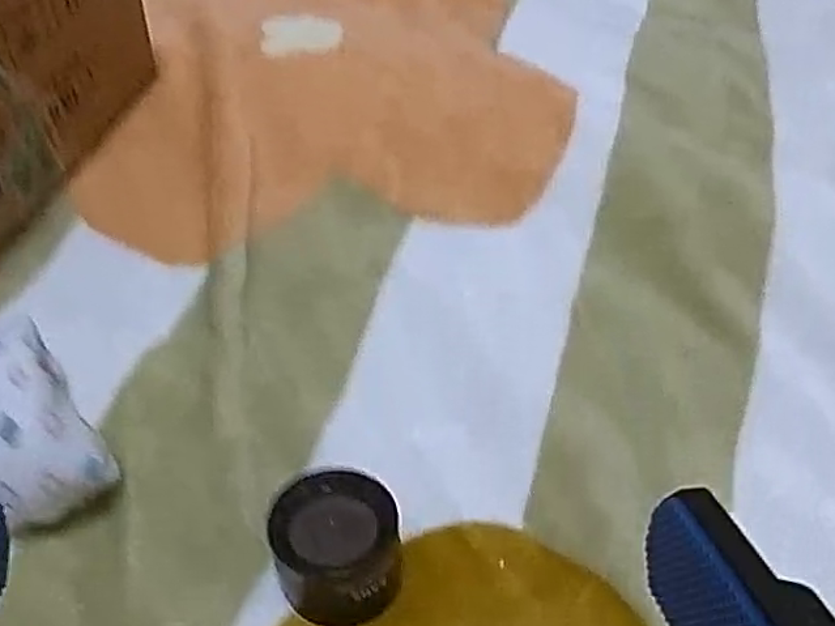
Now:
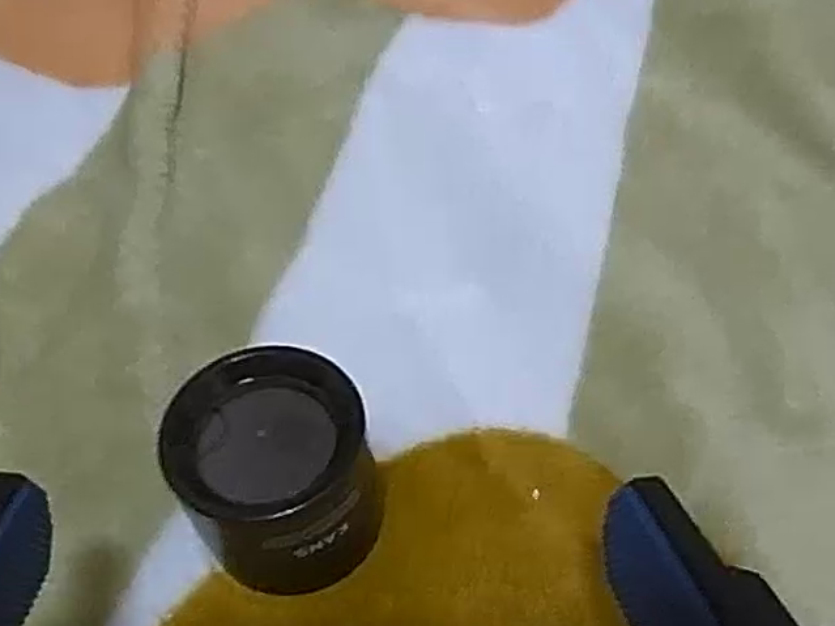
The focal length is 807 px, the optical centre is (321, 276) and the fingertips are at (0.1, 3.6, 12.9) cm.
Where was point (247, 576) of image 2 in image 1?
[313, 615]
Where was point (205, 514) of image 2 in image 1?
[296, 571]
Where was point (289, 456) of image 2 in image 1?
[349, 536]
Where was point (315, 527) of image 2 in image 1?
[365, 580]
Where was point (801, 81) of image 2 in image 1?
[704, 270]
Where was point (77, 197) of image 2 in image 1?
[178, 354]
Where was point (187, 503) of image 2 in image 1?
[283, 564]
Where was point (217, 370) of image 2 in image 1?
[305, 484]
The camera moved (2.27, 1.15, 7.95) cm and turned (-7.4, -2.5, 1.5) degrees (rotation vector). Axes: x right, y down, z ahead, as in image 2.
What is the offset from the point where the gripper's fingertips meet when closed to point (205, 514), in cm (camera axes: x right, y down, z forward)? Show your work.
Same point in image 1: (296, 571)
Lens distortion: small
Without the rotation = (296, 571) rotated by (7.4, 2.5, -1.5) degrees = (338, 458)
Disparity in x = 338 − 205 = 133 px
Pixels from centre = 338 − 321 = 17 px
Depth = (focal length × move right − pixels from centre × move ahead) / disparity = (807 × 2.27 − 17 × 7.95) / 133 = (1831.89 − 135.15) / 133 = 1696.74 / 133 = 12.8 cm
Right of the camera = (x − centre x) × depth / focal length = (205 − 321) × 12.8 / 807 = -1.8 cm
Down from the camera = (y − centre y) × depth / focal length = (514 − 276) × 12.8 / 807 = 3.8 cm
From the fingertips = (right, down, depth) − fingertips = (-1.8, 3.8, 12.8) − (0.1, 3.6, 12.9) = (-1.9, 0.2, -0.1) cm
Is that point where the fingertips would close? maybe
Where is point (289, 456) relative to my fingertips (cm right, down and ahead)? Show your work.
Same point in image 1: (349, 536)
Lens distortion: small
Without the rotation = (349, 536) rotated by (7.4, 2.5, -1.5) degrees = (388, 424)
Disparity in x = 388 − 289 = 99 px
Pixels from centre = 388 − 321 = 67 px
Depth = (focal length × move right − pixels from centre × move ahead) / disparity = (807 × 2.27 − 67 × 7.95) / 99 = (1831.89 − 532.65) / 99 = 1299.24 / 99 = 13.1 cm
Right of the camera = (x − centre x) × depth / focal length = (289 − 321) × 13.1 / 807 = -0.5 cm
Down from the camera = (y − centre y) × depth / focal length = (456 − 276) × 13.1 / 807 = 2.9 cm
From the fingertips = (right, down, depth) − fingertips = (-0.5, 2.9, 13.1) − (0.1, 3.6, 12.9) = (-0.6, -0.7, 0.2) cm
Is that point where the fingertips would close? yes
